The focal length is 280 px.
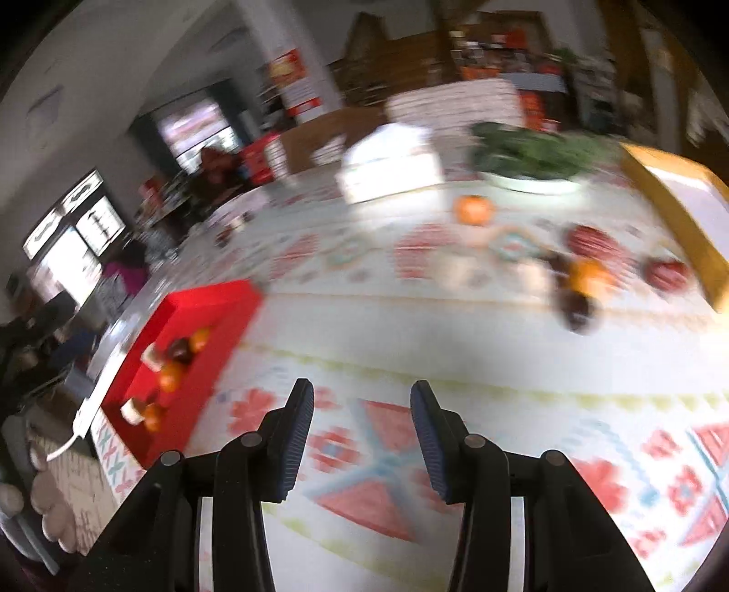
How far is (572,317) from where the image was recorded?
147 mm

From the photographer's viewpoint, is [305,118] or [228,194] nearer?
[305,118]

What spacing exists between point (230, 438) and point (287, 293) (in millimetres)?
169

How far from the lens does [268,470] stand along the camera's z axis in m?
0.07

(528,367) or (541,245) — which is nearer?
(528,367)

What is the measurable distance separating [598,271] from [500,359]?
98 millimetres

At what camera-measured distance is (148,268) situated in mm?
958

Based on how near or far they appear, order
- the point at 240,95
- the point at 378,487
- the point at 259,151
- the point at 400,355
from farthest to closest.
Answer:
the point at 240,95
the point at 259,151
the point at 400,355
the point at 378,487

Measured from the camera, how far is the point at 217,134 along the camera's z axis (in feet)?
15.07

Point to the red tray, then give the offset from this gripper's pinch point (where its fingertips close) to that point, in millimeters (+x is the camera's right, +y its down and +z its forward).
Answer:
[205,301], offset (-224, -56, 230)

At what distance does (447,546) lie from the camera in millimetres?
102

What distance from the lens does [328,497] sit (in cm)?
14.4

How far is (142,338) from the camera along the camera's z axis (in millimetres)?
347

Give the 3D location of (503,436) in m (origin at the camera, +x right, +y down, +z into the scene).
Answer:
(0.080, 0.068, 0.132)

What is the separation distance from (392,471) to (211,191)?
12.479ft

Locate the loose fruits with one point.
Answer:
(588, 269)

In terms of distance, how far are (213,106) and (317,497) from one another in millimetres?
7115

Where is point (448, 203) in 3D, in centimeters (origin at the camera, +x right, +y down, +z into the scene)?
(10.9, -13.8, 31.5)

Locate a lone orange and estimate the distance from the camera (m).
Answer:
(474, 210), 0.248 m

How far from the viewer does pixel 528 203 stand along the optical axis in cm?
26.0
